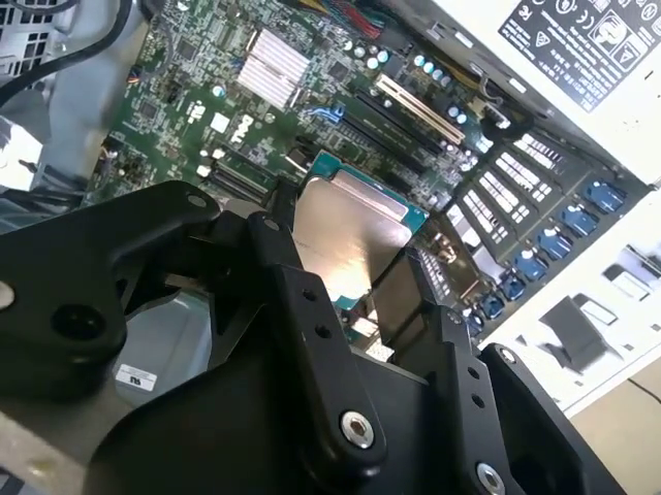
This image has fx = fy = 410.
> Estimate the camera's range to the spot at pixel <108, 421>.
Looks like 0.059 m.
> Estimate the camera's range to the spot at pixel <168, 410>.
Looks like 0.060 m.
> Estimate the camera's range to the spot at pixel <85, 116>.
Looks like 0.350 m.
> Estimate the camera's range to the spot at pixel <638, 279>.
Looks like 0.444 m.
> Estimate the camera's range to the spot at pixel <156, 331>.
Looks like 0.382 m.
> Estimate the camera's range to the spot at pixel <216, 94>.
Looks like 0.322 m.
